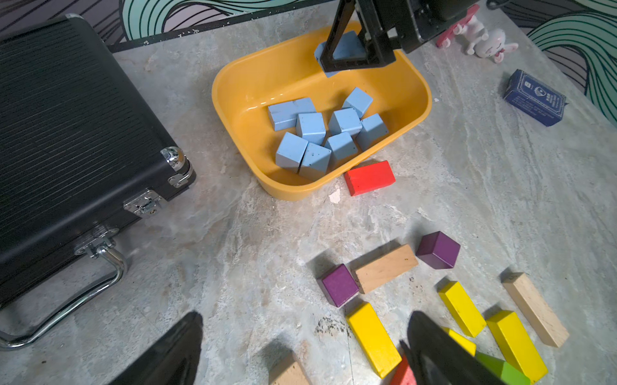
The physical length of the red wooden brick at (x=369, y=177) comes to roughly 6.3 cm.
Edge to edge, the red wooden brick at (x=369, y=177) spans 3.1 cm.
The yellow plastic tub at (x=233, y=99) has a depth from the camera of 26.8 cm.
